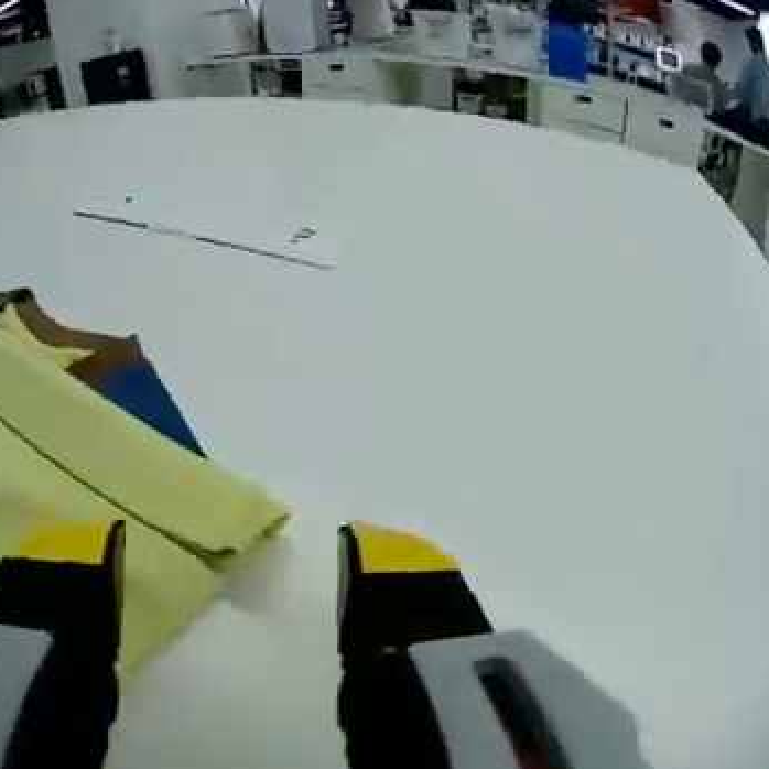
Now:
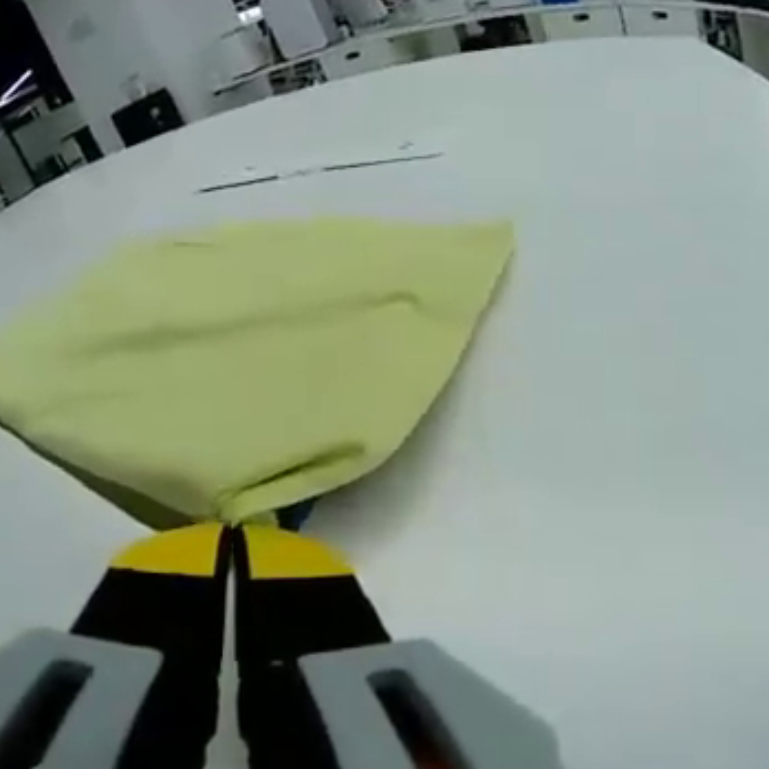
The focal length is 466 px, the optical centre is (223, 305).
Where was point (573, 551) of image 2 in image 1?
out of view
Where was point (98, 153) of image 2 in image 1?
[60, 98]
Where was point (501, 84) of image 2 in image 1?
[460, 171]
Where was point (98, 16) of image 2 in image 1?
out of view
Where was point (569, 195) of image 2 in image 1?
[453, 413]
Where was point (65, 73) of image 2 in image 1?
[49, 9]
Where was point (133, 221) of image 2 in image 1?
[4, 225]
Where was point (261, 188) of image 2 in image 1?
[127, 235]
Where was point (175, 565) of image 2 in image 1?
on the gripper
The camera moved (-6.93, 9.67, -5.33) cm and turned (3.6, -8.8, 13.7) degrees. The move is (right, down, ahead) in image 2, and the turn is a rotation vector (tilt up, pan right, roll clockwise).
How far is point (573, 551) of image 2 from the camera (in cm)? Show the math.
Same point in image 1: out of view, so can't triangulate
Depth by eye ≈ 8.6 cm
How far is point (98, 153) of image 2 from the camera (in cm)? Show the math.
Same point in image 1: (60, 98)
Lens distortion: too large to triangulate
Depth by eye ≈ 344.2 cm
